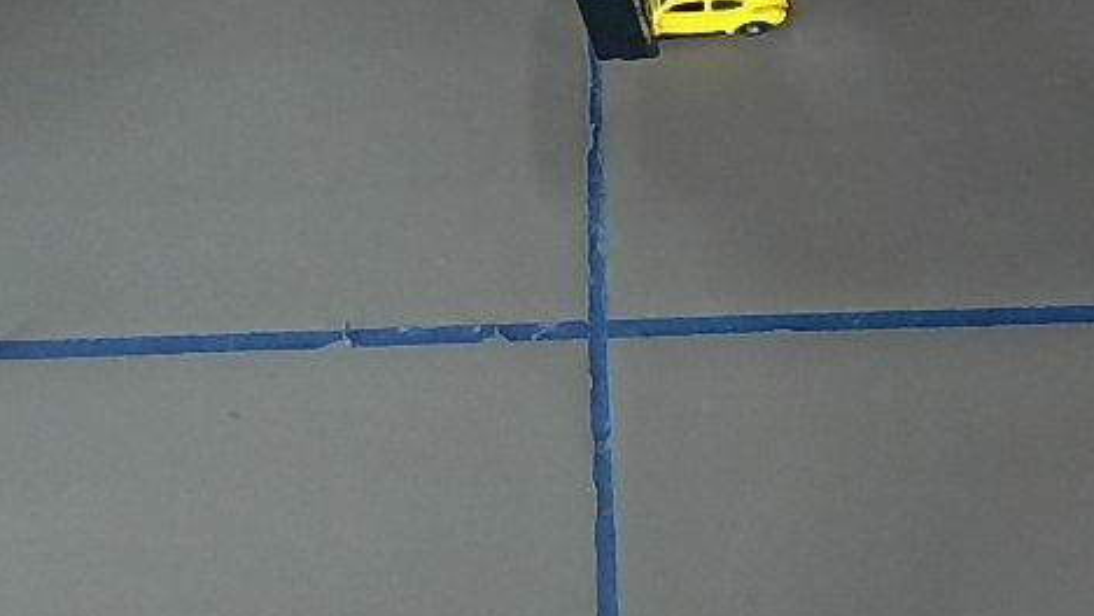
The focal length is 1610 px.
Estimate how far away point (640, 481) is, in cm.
80.5
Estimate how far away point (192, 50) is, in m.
0.888
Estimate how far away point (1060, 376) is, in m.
0.835
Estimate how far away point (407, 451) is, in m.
0.808
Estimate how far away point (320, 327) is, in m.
0.830
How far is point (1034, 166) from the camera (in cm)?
88.4
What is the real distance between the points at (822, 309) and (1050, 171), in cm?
15.2
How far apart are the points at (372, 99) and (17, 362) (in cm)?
22.4
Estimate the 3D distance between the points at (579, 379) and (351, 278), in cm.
13.1
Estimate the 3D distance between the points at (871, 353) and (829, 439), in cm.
5.1
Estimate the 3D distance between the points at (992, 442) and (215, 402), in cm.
39.2
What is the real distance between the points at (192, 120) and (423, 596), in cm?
28.7
